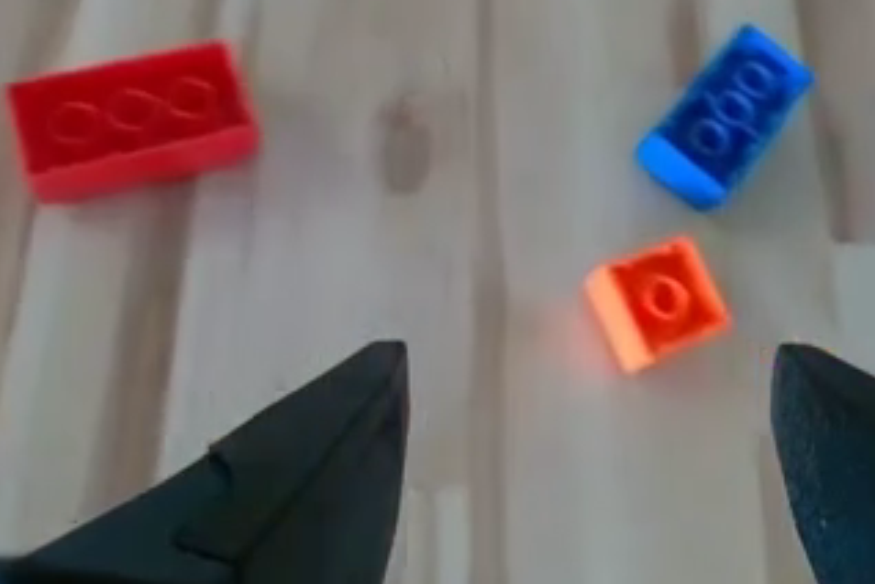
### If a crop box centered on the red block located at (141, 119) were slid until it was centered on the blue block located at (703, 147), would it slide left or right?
Right

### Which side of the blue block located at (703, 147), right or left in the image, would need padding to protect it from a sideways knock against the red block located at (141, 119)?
Left

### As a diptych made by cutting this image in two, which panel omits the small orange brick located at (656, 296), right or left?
Left

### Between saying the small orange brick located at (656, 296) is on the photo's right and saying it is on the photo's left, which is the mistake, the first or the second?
The second

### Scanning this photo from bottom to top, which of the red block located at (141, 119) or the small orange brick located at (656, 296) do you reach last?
The red block

